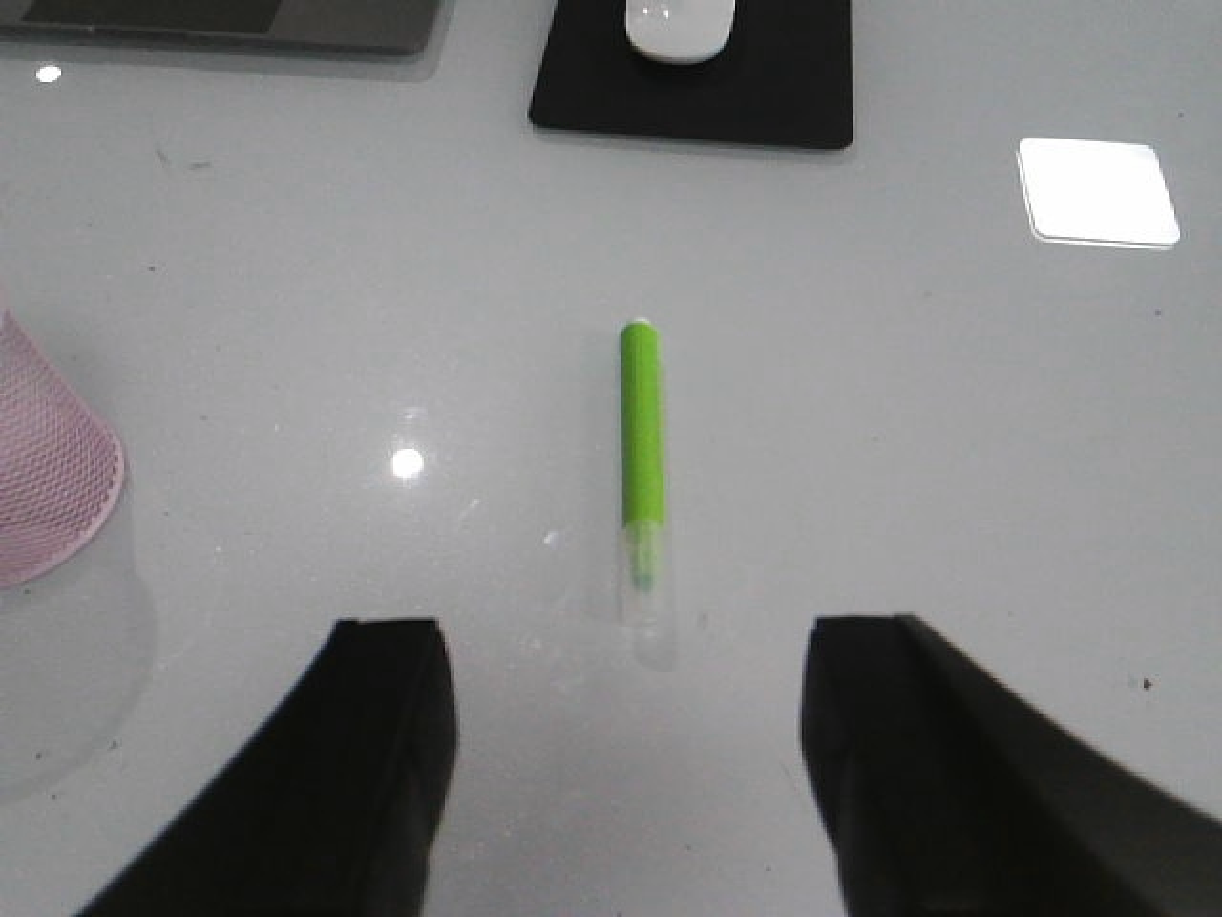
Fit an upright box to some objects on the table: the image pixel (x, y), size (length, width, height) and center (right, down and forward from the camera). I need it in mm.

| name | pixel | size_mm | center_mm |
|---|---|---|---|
| green pen | [644, 566] | [121, 17, 15] | [12, 1, 364] |

